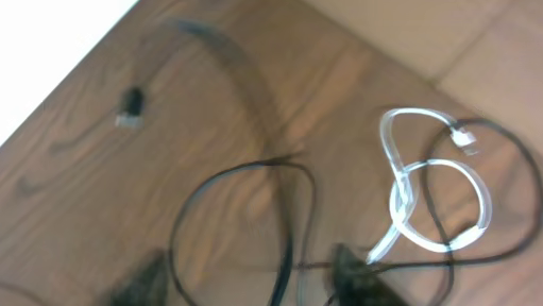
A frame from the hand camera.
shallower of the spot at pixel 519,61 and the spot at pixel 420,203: the spot at pixel 519,61
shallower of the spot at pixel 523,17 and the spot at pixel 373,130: the spot at pixel 523,17
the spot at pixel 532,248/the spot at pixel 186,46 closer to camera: the spot at pixel 532,248
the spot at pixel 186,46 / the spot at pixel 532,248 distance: 49 centimetres
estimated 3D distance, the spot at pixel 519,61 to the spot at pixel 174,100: 39 centimetres
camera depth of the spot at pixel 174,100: 47 centimetres
